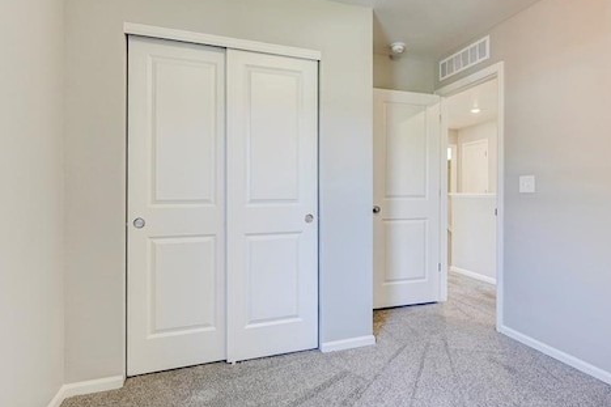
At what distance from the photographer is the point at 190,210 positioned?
7.58 ft

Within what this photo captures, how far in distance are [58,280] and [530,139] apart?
311 centimetres

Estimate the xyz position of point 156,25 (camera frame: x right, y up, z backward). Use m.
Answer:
(-0.88, 1.06, -2.21)

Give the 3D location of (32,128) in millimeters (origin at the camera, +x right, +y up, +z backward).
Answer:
(-1213, 332, -1699)

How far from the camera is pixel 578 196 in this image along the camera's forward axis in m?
2.16

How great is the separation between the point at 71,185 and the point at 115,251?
1.41ft

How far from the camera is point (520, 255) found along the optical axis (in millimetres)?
2601

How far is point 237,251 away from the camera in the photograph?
7.80 ft

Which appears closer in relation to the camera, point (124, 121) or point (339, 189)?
point (124, 121)

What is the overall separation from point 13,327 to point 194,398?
90cm

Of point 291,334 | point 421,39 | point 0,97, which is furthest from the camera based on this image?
point 421,39

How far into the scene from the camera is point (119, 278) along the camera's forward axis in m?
2.15

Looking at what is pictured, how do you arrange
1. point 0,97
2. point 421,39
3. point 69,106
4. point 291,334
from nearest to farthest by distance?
point 0,97 < point 69,106 < point 291,334 < point 421,39

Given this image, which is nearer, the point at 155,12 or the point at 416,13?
the point at 155,12

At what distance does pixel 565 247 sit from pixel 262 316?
81.6 inches

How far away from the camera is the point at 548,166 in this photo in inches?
93.0

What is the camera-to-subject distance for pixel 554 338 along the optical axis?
2311 millimetres

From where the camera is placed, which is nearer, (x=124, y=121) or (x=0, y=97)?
(x=0, y=97)

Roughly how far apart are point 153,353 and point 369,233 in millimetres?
1605

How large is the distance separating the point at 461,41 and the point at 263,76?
1.93m

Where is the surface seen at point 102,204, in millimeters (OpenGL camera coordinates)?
(-1133, -9, -2109)

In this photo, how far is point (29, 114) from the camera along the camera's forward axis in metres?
1.68

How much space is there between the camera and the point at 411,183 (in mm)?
3477
